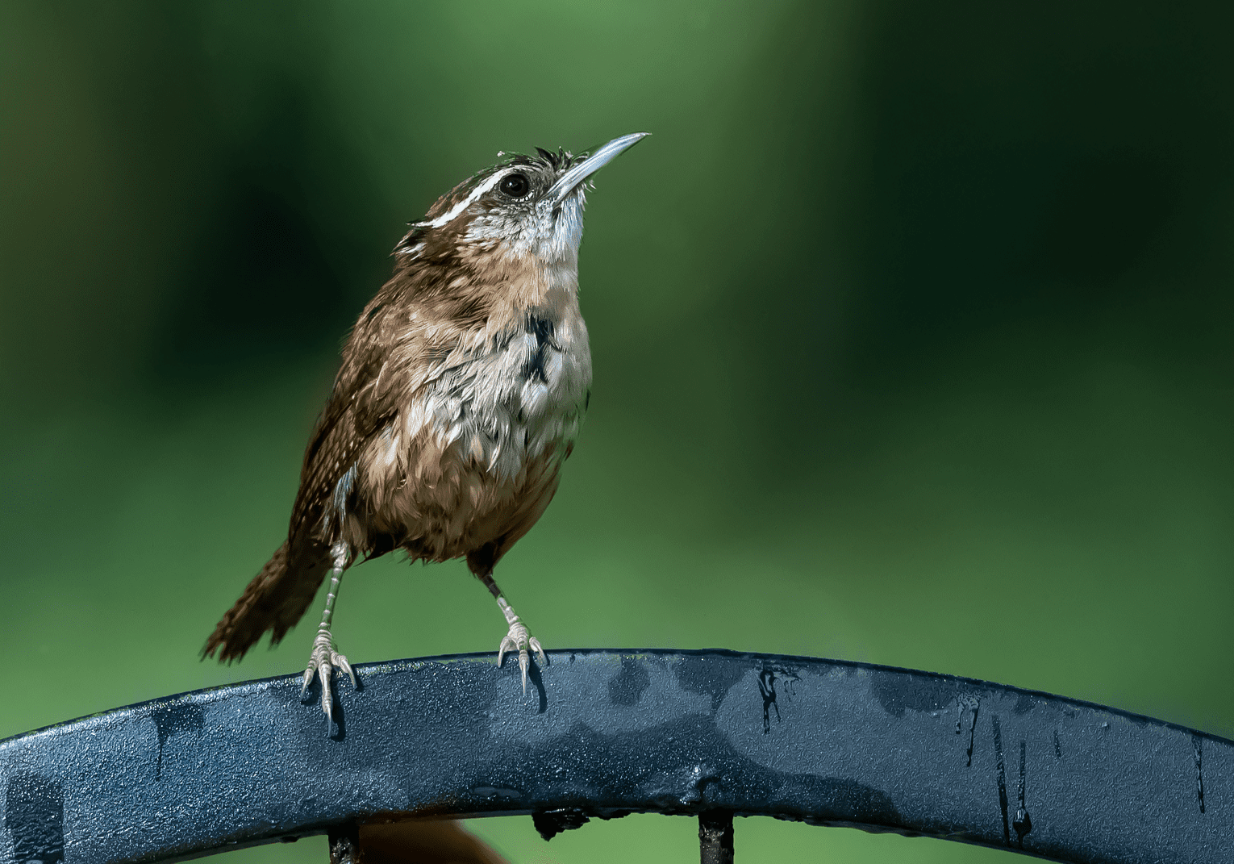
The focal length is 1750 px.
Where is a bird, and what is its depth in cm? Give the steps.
Location: (443, 404)
Edge pixels: (305, 690), (635, 132)
Apparent size = √((635 - 305)² + (690 - 132)²) = 648 px
Actual size ≈ 11.8 cm
Distance = focal length · actual size / apparent size = 1750 · 11.8 / 648 = 31.9 cm
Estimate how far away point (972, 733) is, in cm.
22.7
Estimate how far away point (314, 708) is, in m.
0.227
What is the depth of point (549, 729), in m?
0.227
